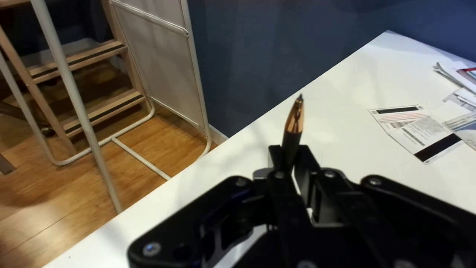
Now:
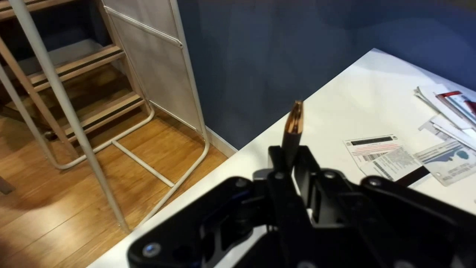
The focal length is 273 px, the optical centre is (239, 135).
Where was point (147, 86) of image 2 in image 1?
[149, 81]
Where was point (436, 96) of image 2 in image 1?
[457, 71]
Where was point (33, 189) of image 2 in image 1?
[29, 185]
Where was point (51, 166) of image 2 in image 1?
[48, 163]
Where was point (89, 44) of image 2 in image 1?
[88, 42]
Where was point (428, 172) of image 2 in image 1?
[459, 139]
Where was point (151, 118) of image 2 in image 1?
[151, 115]
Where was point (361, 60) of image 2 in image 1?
[374, 41]
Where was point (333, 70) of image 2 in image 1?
[344, 56]
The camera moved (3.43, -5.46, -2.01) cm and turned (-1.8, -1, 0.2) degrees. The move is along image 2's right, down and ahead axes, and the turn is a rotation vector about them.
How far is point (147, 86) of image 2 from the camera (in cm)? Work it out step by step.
In image 1: (149, 81)
Lens distortion: small
Without the rotation = (149, 81) rotated by (1.8, 1, -0.2) degrees = (153, 73)
Parallax in y = 73 - 86 = -13 px
Pixels from centre = 73 - 135 = -62 px
Depth = (focal length * move down - pixels from centre * move ahead) / parallax = (273 * (-5.46) - (-62) * (-2.01)) / (-13) = (-1490.58 - 124.62) / (-13) = -1615.2 / (-13) = 124.2 cm
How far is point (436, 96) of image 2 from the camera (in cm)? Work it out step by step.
In image 1: (457, 71)
Lens distortion: small
Without the rotation = (457, 71) rotated by (1.8, 1, -0.2) degrees = (466, 60)
Parallax in y = 60 - 96 = -36 px
Pixels from centre = 60 - 135 = -75 px
Depth = (focal length * move down - pixels from centre * move ahead) / parallax = (273 * (-5.46) - (-75) * (-2.01)) / (-36) = (-1490.58 - 150.75) / (-36) = -1641.33 / (-36) = 45.6 cm
